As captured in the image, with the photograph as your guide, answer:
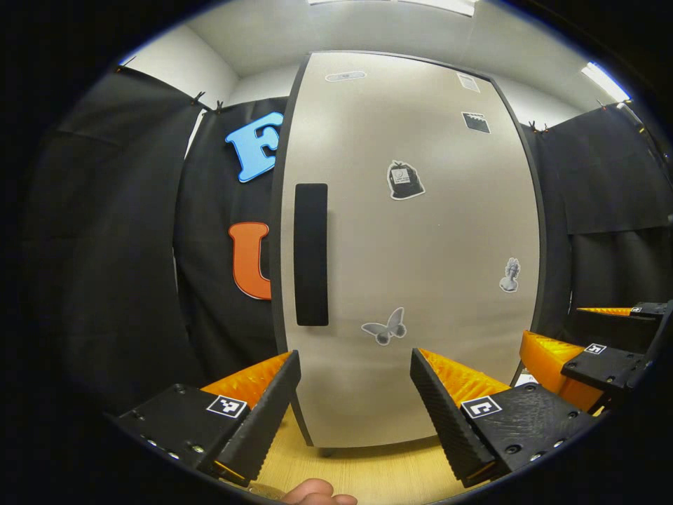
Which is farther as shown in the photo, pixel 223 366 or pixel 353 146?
pixel 223 366

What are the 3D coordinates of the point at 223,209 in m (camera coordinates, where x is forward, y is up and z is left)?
(0.760, 0.183, 0.432)

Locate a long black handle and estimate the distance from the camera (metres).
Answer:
(311,254), 0.225 metres

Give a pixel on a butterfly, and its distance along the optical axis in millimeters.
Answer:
(383, 330), 240 millimeters

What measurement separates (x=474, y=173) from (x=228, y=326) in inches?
35.17

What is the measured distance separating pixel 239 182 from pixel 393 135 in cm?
70.8

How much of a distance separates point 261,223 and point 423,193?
2.071 ft

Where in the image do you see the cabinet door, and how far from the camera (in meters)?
(406, 246), 0.236 meters

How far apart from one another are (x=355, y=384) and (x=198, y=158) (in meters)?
1.029

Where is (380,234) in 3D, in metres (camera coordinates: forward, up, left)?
(0.239, 0.022, -0.047)

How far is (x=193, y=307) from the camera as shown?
751 millimetres

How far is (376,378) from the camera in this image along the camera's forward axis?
0.797 feet

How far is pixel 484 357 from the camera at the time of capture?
0.748ft

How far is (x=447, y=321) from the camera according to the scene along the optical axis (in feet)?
0.764

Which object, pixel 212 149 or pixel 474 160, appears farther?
pixel 212 149

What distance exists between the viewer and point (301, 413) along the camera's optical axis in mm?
258

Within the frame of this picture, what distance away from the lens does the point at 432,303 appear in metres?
0.235

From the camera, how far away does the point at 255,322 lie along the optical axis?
2.398 feet

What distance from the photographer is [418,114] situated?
23.1 cm

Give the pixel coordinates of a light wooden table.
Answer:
(371, 473)
